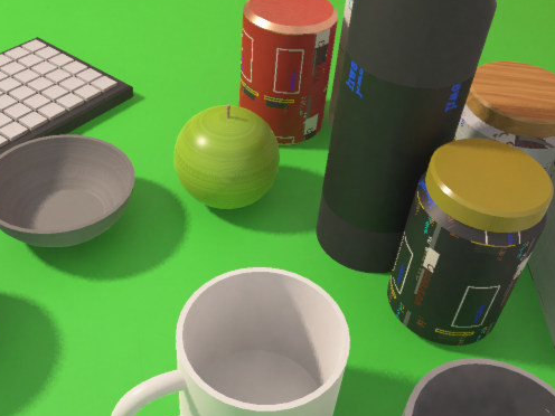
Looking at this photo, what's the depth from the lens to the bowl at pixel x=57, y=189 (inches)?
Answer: 18.8 in
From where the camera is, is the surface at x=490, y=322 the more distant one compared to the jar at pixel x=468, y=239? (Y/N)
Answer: Y
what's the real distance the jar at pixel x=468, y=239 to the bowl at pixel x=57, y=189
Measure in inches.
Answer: 11.8 in
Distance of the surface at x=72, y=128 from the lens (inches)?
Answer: 21.1 in
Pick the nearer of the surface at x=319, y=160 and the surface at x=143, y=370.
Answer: the surface at x=143, y=370
